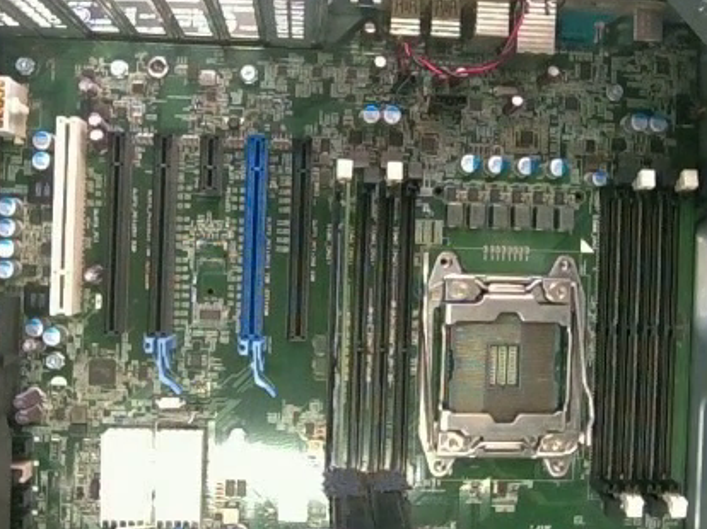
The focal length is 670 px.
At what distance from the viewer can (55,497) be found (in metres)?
0.304

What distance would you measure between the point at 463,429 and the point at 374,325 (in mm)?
63

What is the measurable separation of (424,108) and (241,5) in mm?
99

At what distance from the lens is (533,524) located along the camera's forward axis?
0.323 m

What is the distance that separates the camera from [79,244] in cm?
29.7

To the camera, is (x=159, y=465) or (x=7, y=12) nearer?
(x=7, y=12)

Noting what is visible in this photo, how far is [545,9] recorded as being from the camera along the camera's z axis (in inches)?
11.25

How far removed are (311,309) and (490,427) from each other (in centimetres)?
9.9

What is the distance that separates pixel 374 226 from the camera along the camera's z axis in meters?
0.311

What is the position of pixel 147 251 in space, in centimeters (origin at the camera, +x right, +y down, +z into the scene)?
(-9.3, -0.6, 30.2)

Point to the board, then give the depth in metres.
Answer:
[299,388], 0.312 metres

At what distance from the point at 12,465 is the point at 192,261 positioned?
12.0 cm

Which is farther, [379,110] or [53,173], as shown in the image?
[379,110]

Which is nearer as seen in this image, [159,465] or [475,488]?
[159,465]

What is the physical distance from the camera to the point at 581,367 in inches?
12.59

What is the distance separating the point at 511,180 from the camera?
0.316 meters

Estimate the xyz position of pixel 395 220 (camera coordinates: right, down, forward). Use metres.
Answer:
(0.019, -0.020, 0.312)

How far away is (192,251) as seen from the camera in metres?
0.306
